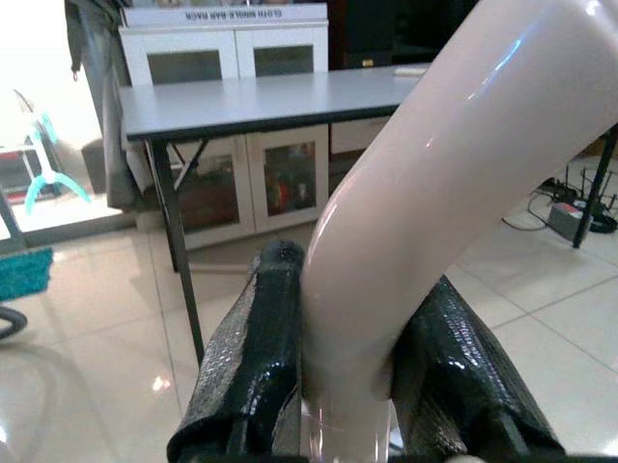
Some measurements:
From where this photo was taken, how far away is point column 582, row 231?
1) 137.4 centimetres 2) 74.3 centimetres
1)
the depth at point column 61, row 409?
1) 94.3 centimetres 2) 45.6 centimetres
1)
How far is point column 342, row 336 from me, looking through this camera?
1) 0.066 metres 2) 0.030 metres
1)
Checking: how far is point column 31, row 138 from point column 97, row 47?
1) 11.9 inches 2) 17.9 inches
2)
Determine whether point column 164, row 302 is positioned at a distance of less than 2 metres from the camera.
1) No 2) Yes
2)
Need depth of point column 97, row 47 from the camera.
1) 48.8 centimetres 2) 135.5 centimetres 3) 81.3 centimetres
2)
